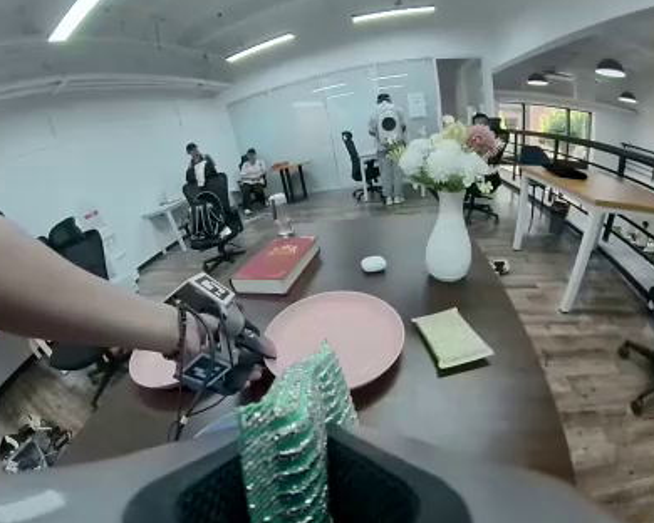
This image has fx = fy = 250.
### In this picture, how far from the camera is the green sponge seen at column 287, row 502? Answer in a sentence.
The green sponge seen at column 287, row 502 appears at a camera distance of 6.1 cm.

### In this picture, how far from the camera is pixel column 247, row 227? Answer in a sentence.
Pixel column 247, row 227 appears at a camera distance of 391.4 cm.

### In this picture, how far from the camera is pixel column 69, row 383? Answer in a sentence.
Pixel column 69, row 383 appears at a camera distance of 129.6 cm.

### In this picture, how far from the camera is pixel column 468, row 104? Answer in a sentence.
Pixel column 468, row 104 appears at a camera distance of 417.5 cm.

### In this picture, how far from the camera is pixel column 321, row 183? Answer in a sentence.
Pixel column 321, row 183 appears at a camera distance of 514.6 cm.

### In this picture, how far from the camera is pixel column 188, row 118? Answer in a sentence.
Pixel column 188, row 118 appears at a camera distance of 414.7 cm.

